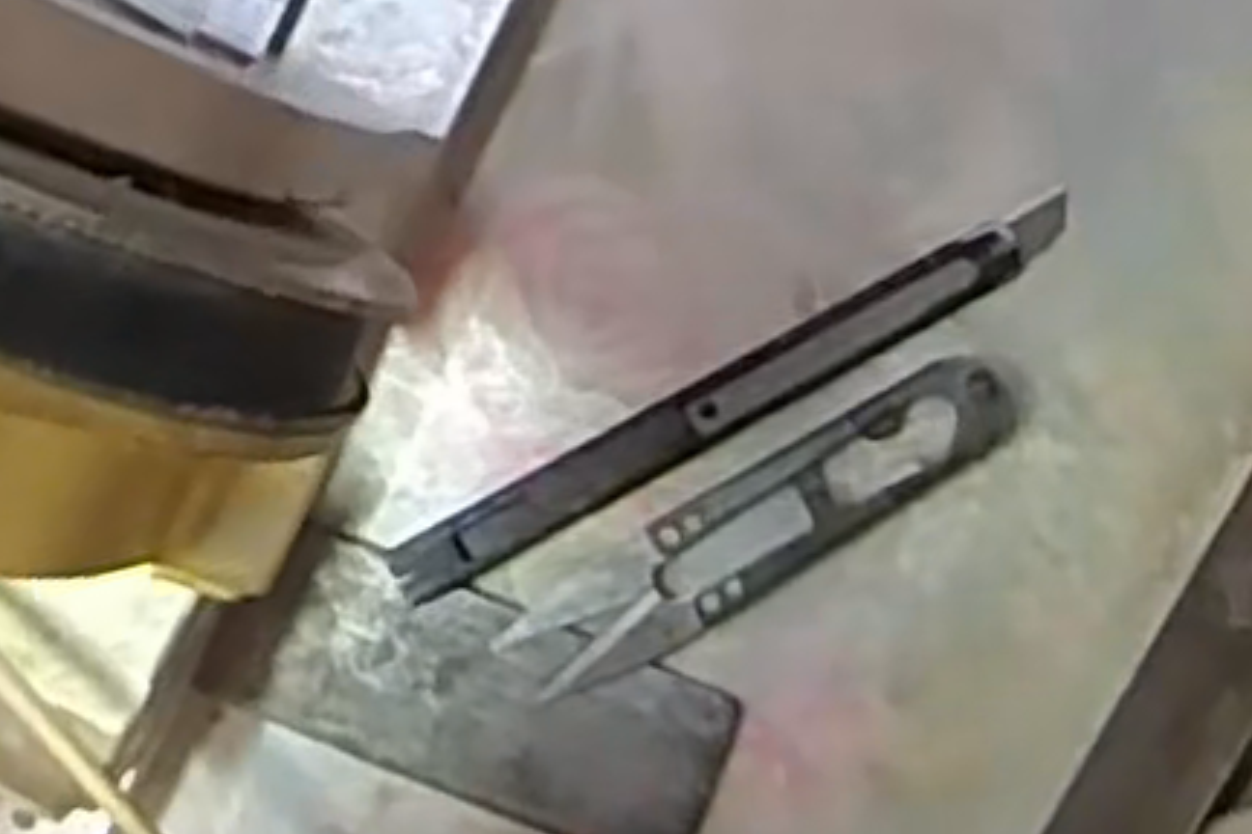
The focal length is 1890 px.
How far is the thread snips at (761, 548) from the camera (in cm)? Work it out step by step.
Opposite edges: (541, 688), (1014, 388)
Real size across the line of sight ≈ 10.4 cm
Size in the image = √((1014 − 541)² + (688 − 388)²) = 560 px
Depth = focal length × real size / size in the image = 1890 × 10.4 / 560 = 35.1 cm
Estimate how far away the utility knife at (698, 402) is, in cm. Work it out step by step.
Opposite edges: (395, 585), (1067, 212)
Real size across the line of sight ≈ 14.0 cm
Size in the image = √((1067 − 395)² + (585 − 212)²) = 769 px
Depth = focal length × real size / size in the image = 1890 × 14.0 / 769 = 34.4 cm
